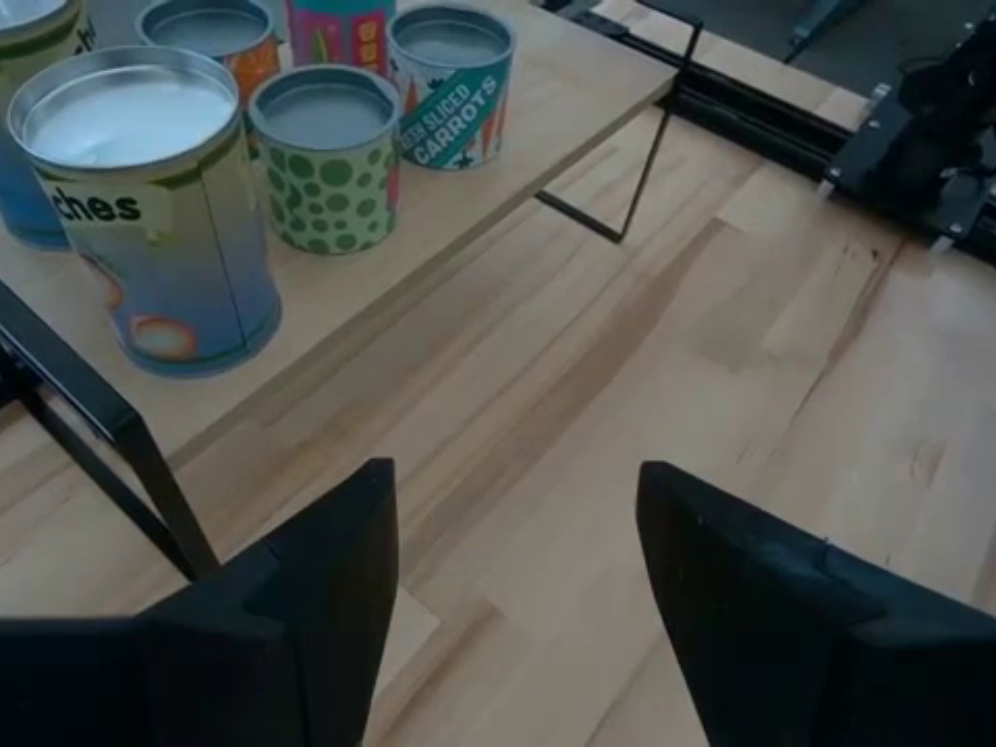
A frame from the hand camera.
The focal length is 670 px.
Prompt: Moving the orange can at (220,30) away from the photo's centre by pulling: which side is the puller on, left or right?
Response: left

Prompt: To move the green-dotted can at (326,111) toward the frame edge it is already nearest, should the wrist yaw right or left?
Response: right

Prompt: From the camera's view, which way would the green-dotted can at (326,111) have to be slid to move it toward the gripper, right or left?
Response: right

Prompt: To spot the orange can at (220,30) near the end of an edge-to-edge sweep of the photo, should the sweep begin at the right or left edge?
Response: right

